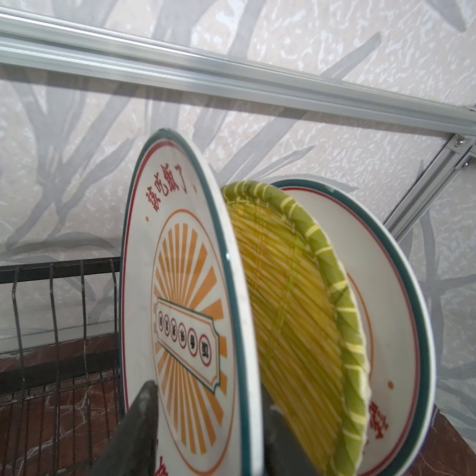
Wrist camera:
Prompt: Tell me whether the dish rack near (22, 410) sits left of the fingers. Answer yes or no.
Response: yes

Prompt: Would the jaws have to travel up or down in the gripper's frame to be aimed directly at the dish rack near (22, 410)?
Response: down

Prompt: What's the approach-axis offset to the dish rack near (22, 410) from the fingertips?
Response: 157 millimeters

